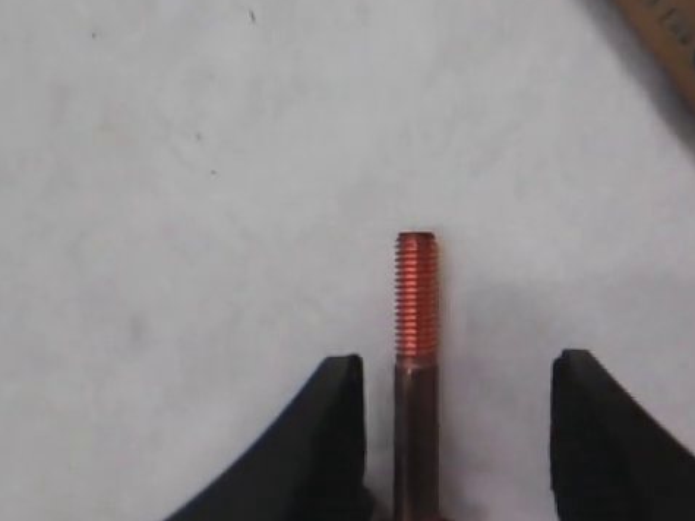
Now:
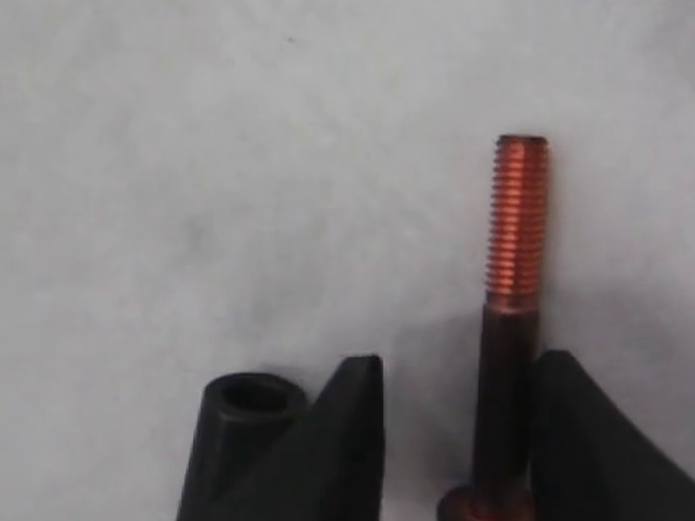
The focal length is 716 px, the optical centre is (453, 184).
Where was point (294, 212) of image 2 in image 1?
[217, 307]
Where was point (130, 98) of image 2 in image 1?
[83, 223]
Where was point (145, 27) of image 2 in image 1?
[96, 168]
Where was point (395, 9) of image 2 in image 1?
[292, 146]
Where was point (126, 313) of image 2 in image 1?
[79, 399]
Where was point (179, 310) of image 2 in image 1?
[123, 394]
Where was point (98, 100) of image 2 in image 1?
[57, 226]
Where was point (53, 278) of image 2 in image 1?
[18, 373]
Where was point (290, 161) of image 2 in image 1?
[213, 267]
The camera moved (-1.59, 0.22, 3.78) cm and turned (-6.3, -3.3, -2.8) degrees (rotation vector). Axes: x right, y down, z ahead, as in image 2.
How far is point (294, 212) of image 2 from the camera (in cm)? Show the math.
Same point in image 1: (217, 307)
Lens distortion: small
Without the rotation = (217, 307) rotated by (6.3, 3.3, 2.8) degrees = (261, 215)
Disparity in x = 261 − 294 = -33 px
Pixels from centre = 261 − 453 = -192 px
Depth = (focal length × move right − pixels from centre × move ahead) / disparity = (716 × (-1.59) − (-192) × 3.78) / (-33) = (-1138.44 − (-725.76)) / (-33) = -412.68 / (-33) = 12.5 cm
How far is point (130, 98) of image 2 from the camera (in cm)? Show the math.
Same point in image 1: (83, 223)
Lens distortion: small
Without the rotation = (83, 223) rotated by (6.3, 3.3, 2.8) degrees = (134, 128)
Disparity in y = 128 − 98 = 30 px
Pixels from centre = 128 − 184 = -56 px
Depth = (focal length × move down − pixels from centre × move ahead) / disparity = (716 × 0.22 − (-56) × 3.78) / 30 = (157.52 − (-211.68)) / 30 = 369.2 / 30 = 12.3 cm
